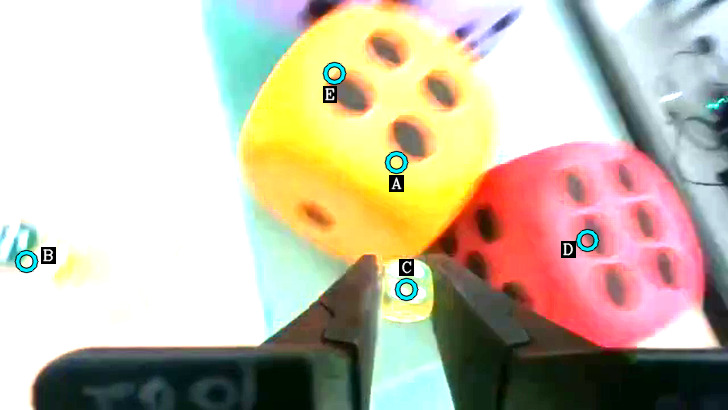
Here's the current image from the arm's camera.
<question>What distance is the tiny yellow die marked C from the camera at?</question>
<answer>Somewhere near 96 mm.</answer>
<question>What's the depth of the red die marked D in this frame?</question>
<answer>Close to 129 mm.</answer>
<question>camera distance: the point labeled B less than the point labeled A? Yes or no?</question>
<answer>no</answer>
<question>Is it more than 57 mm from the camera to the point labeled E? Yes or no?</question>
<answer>yes</answer>
